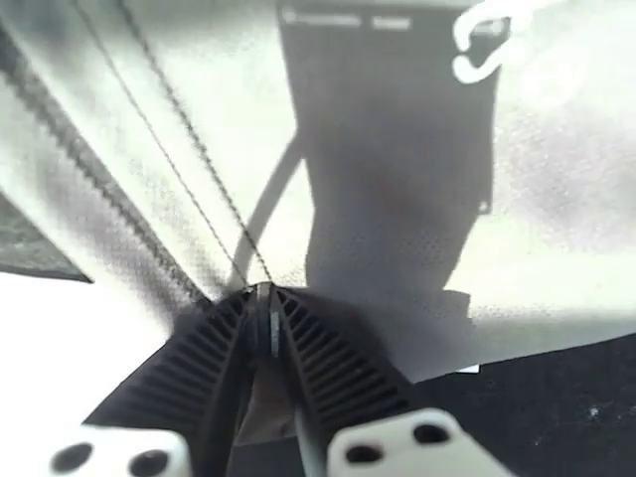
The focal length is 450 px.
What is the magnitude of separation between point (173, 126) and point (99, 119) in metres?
0.02

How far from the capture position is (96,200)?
0.12 metres

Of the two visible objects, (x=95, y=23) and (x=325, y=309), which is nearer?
(x=95, y=23)

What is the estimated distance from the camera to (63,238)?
0.12 metres

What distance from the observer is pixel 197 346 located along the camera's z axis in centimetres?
10.3

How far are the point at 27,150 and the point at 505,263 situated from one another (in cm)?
12.6

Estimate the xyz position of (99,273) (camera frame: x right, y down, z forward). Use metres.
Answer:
(-0.057, 0.012, 0.124)

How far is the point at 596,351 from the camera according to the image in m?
0.15

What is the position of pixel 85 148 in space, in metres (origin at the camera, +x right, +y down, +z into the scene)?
(-0.054, -0.020, 0.110)

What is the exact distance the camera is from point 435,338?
0.447 feet

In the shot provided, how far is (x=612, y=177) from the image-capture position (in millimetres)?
111

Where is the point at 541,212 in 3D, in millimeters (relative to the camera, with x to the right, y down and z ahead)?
(60, -5, 116)

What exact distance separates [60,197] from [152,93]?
3.7 cm

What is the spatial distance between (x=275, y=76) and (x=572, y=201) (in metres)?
0.08

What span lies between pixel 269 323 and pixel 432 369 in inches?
2.20

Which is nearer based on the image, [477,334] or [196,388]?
[196,388]

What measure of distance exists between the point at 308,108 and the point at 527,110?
0.05 metres

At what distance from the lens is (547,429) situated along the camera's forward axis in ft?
0.56

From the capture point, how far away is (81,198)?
115 mm

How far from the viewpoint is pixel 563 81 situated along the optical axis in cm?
10.1

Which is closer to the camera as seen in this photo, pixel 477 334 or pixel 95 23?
pixel 95 23
